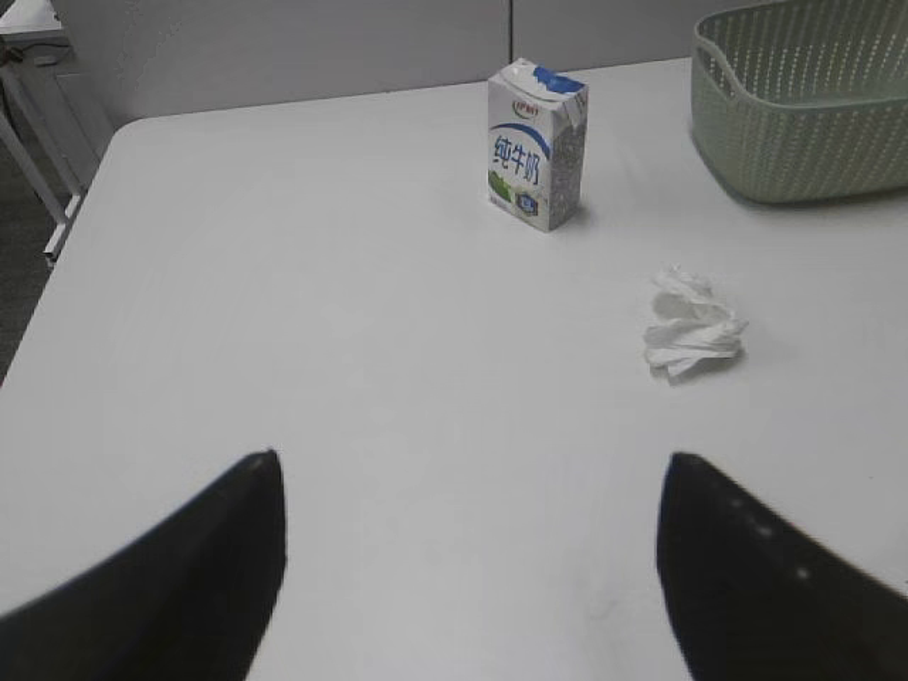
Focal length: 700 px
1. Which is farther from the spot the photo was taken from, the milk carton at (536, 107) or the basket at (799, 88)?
The basket
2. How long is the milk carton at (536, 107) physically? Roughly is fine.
About 111 millimetres
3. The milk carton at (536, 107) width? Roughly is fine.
About 68 millimetres
